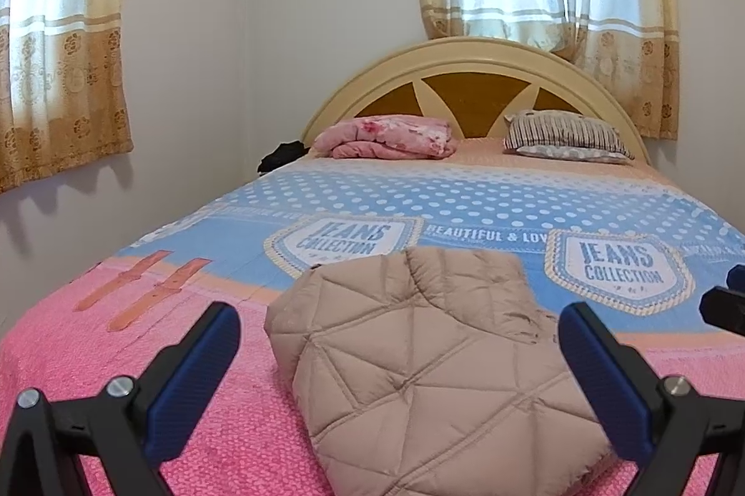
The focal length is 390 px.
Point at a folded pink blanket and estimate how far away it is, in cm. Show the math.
Position in the image: (388, 138)
Opposite edges: (316, 137), (452, 137)
Size in the image = 452 - 316 = 136 px
Real size ≈ 55.2 cm
Distance from the camera = focal length × real size / size in the image = 390 × 55.2 / 136 = 158.3 cm
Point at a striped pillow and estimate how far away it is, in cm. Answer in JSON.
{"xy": [566, 138], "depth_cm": 154.0}
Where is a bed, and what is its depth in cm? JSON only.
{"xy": [95, 369], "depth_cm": 33.7}
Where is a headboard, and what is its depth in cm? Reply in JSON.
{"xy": [469, 69], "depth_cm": 181.2}
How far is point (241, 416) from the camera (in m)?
0.32
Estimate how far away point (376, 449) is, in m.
0.21
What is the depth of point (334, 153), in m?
1.52
